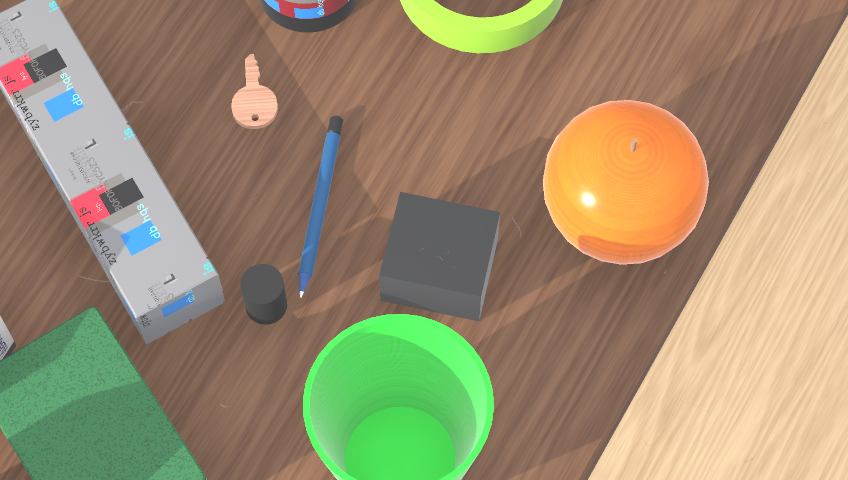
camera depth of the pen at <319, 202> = 104.1 cm
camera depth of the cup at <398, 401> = 99.6 cm
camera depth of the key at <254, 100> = 106.8 cm
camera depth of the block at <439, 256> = 99.9 cm
